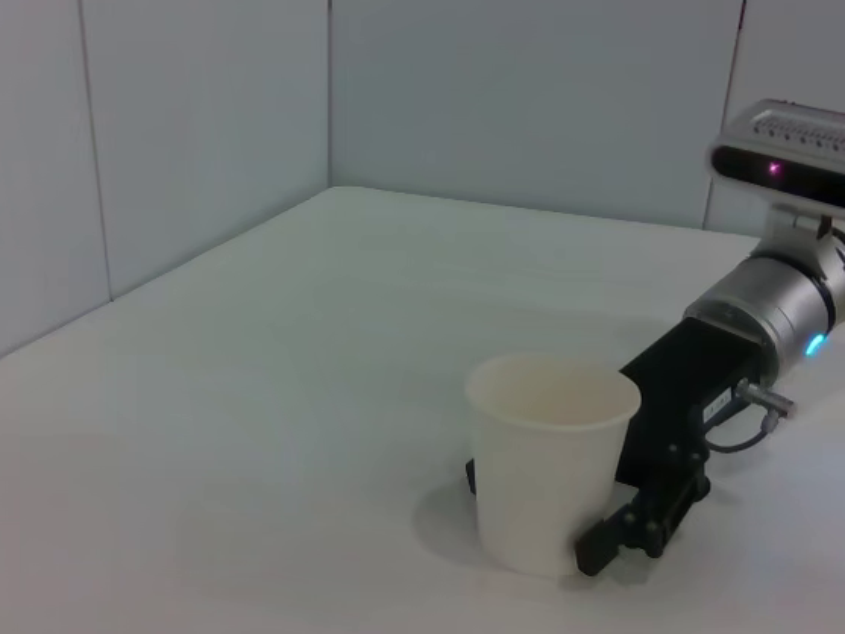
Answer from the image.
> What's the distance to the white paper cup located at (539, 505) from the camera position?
39.2 centimeters
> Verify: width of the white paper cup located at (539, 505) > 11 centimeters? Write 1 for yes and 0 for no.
0
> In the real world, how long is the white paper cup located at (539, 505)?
9.7 centimeters
